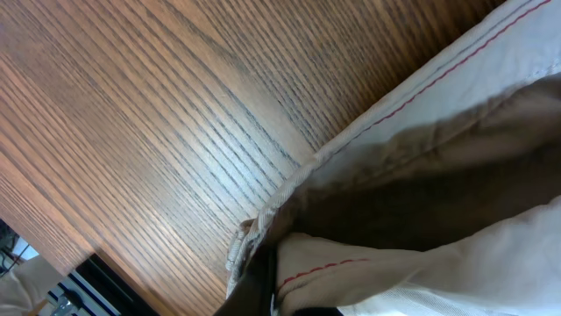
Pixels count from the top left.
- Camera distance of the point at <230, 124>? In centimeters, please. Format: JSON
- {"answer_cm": 16.3}
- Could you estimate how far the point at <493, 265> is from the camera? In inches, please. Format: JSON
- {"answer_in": 5.0}
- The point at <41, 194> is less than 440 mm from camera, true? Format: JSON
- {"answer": true}
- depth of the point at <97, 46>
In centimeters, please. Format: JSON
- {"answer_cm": 16.4}
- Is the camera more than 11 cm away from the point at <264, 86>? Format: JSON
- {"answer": true}
